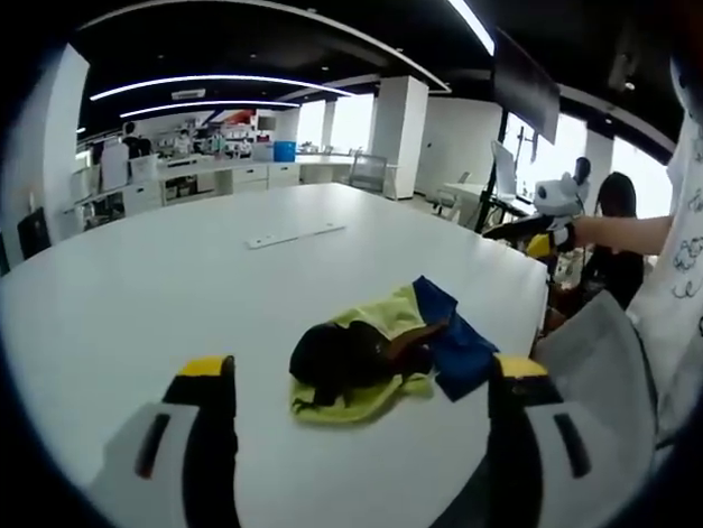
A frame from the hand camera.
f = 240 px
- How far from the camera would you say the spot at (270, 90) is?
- 5.188 m
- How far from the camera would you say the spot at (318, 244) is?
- 0.572 m
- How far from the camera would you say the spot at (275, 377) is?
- 0.245 m
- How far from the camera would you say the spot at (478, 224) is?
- 1.001 m
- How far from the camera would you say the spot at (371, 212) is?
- 0.872 m
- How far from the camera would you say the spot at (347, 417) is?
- 0.204 m
